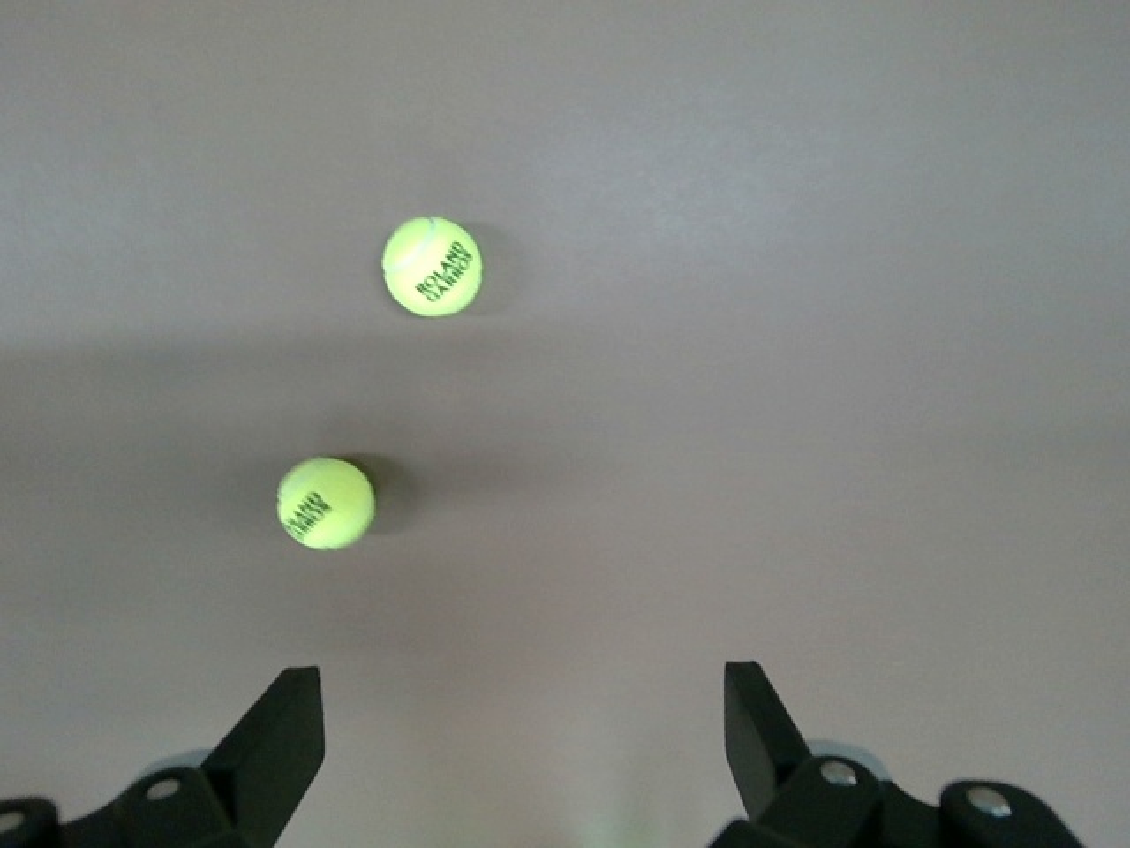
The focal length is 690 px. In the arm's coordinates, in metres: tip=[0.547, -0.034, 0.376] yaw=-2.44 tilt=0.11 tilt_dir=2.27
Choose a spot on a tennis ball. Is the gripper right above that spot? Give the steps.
Tennis ball: at (433, 260)
Where the gripper would land: (550, 393)
Gap right in the image ≈ -0.076 m
Gap up in the image ≈ 0.101 m
Image right, in the arm's axes = (cos(yaw), sin(yaw)) = (cos(-2.44), sin(-2.44)) = (-0.764, -0.645)
Image up, in the arm's axes = (-sin(yaw), cos(yaw)) = (0.645, -0.764)
Move = gap right × image right + gap up × image up = -0.076 × (-0.764, -0.645) + 0.101 × (0.645, -0.764) = (0.123, -0.028) m
Goal = tip + move = (0.547, -0.034) + (0.123, -0.028) = (0.670, -0.062) m
Length of the move = √(0.123² + (-0.028)²) = 0.126 m
Lined up (within 0.02 m)? 0.126 ≥ 0.02, so no
